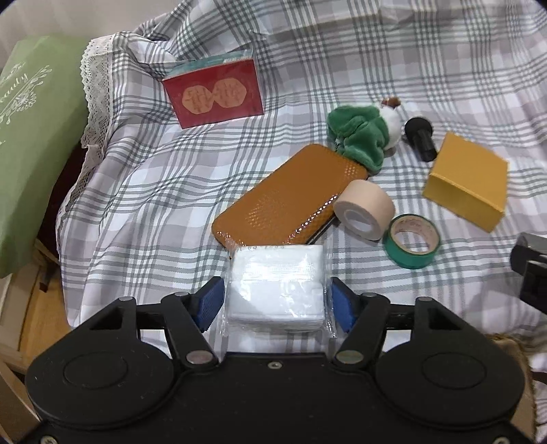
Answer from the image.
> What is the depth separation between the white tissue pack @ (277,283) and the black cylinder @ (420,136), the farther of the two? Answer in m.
0.106 m
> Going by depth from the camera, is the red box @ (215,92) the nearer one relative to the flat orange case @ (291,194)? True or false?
false
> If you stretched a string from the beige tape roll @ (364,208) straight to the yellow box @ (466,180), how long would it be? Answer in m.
0.114 m
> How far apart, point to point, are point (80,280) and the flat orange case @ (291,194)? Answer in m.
0.288 m
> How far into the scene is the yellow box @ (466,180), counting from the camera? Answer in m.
0.185 m
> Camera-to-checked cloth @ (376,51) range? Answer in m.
0.300 m
